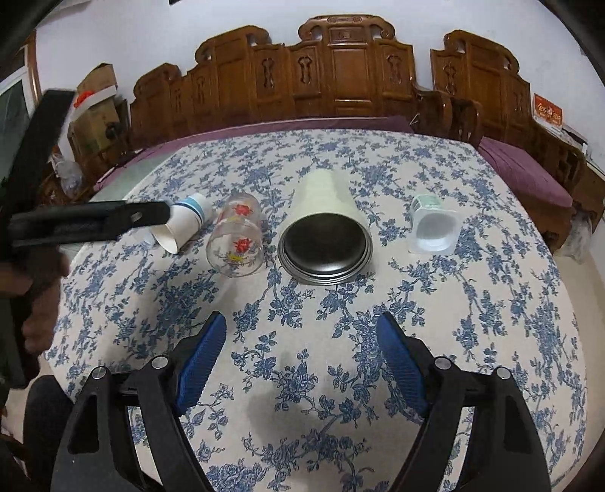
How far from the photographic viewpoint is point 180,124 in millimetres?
1314

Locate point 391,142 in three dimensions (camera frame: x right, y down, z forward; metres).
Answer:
(0.230, -0.288, 0.513)

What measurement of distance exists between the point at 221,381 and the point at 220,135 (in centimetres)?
131.3

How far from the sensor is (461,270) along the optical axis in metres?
0.234

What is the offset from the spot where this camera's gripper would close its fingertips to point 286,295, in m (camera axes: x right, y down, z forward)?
(-0.017, 0.006, 0.118)

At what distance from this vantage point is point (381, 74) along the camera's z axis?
90.0 cm

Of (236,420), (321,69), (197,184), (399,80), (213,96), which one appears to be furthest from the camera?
(213,96)

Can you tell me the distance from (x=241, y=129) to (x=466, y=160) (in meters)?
1.130

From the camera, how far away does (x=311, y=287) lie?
24.8 centimetres

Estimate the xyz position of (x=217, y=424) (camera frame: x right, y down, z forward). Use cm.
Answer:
(-7.4, 15.0, 15.7)

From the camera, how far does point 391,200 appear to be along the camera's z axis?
1.116 feet

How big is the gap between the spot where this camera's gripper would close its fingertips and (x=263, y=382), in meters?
0.101

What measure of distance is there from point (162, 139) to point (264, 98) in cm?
90.2

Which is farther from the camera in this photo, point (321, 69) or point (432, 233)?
point (321, 69)

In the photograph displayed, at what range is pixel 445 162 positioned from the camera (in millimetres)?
422

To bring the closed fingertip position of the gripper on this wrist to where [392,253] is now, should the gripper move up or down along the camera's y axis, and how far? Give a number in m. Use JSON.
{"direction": "up", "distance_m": 0.039}

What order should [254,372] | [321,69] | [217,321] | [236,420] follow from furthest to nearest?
[321,69] > [254,372] > [236,420] > [217,321]

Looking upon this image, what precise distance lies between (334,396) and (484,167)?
587 mm

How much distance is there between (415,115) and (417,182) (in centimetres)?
80.0

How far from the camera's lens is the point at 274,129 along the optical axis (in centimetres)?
103.3

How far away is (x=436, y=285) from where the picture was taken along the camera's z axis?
228 mm

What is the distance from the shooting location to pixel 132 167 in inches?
29.45

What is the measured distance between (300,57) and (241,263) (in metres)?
1.285

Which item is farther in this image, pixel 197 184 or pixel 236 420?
pixel 197 184

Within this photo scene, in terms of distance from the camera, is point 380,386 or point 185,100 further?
point 185,100

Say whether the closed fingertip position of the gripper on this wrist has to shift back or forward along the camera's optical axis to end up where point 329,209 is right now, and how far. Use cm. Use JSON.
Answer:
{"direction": "forward", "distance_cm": 6.2}

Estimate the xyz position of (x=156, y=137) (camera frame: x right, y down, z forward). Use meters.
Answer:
(-1.145, -0.929, 1.404)
